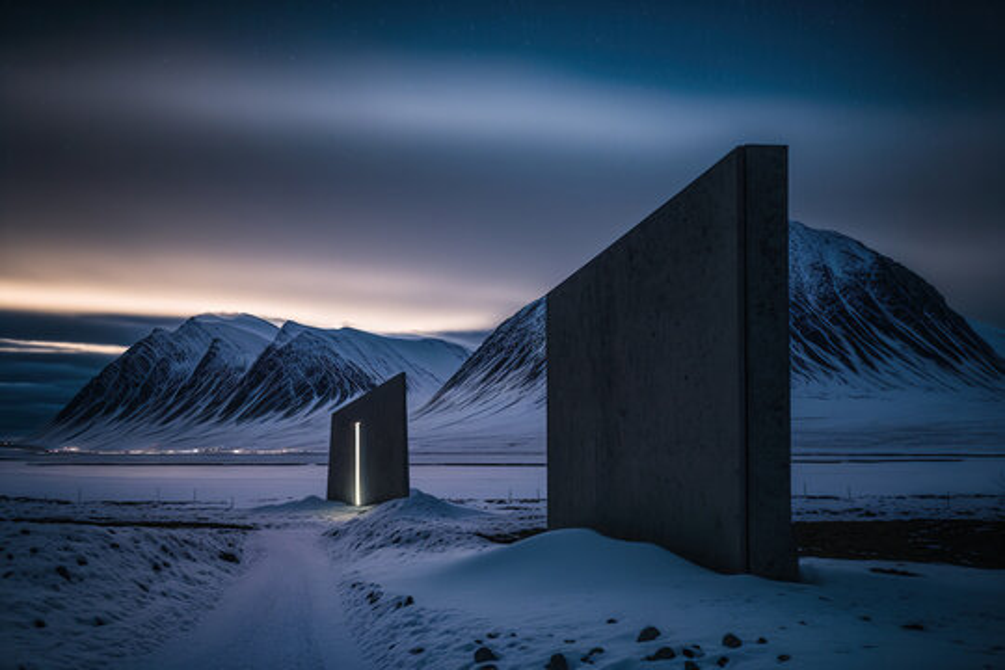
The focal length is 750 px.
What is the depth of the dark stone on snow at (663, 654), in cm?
568.4
